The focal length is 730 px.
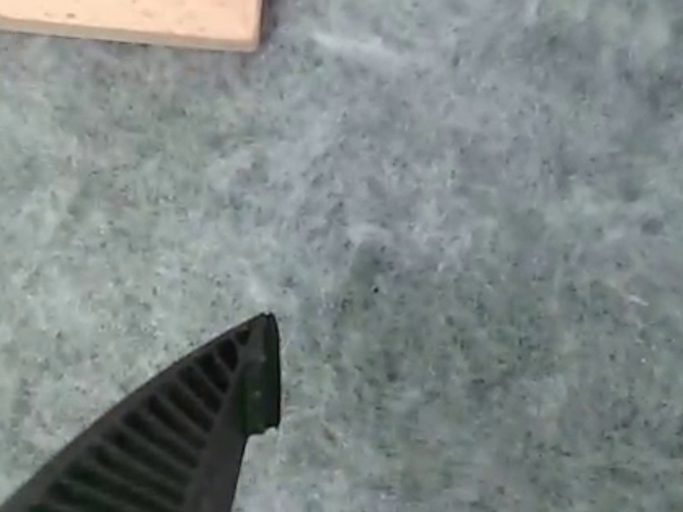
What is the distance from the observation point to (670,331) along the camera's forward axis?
6.34 inches

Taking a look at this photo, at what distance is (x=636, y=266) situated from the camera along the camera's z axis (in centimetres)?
16.0

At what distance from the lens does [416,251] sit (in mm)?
155

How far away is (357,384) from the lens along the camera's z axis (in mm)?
155

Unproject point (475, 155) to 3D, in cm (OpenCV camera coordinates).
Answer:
(2.9, -2.1, 15.6)

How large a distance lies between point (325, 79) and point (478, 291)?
0.181ft

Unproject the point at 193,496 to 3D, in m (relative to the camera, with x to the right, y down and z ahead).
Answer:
(-0.018, 0.029, 0.090)

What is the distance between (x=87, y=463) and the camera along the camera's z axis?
9.1 centimetres

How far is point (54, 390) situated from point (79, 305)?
0.018 m

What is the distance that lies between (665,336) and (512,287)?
0.115 feet

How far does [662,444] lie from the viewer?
0.162 m

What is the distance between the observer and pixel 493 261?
0.157 m

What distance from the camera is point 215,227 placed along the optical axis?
0.152 metres

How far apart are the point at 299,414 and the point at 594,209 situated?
7.6cm

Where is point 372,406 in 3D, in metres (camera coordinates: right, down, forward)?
(0.006, 0.032, 0.156)

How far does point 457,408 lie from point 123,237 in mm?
78

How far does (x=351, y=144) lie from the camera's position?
15.4 cm

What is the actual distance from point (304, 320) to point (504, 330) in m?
0.043
